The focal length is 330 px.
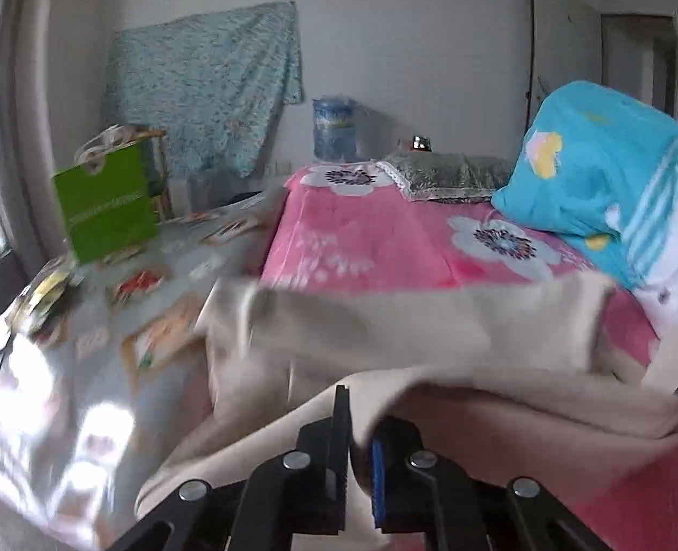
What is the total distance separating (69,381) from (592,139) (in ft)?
2.52

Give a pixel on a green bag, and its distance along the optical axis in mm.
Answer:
(104, 207), 545 mm

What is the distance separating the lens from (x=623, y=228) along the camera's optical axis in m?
0.34

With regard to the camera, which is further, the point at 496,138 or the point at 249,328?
the point at 496,138

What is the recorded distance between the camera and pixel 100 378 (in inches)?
10.66

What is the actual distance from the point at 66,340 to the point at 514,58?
96.31 inches

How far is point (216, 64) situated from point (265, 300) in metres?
1.90

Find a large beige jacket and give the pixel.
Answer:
(406,331)

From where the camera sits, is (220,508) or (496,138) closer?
(220,508)

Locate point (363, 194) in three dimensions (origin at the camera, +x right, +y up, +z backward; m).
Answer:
(0.046, 0.157, -0.638)

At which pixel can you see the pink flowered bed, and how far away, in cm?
(363, 239), 46.0 cm

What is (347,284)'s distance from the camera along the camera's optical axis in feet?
1.18

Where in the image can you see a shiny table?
[56, 342]

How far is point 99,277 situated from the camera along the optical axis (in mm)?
481

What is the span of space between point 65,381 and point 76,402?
0.05 meters

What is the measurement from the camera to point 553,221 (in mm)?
500

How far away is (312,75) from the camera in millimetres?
1651

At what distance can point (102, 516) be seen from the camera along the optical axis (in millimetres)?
143

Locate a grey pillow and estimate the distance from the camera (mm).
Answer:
(449,175), 679 mm

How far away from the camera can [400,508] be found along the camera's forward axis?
59 mm

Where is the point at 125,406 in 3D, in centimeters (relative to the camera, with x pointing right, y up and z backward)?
(-19.0, -10.8, -23.6)

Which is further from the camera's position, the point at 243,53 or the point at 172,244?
the point at 243,53
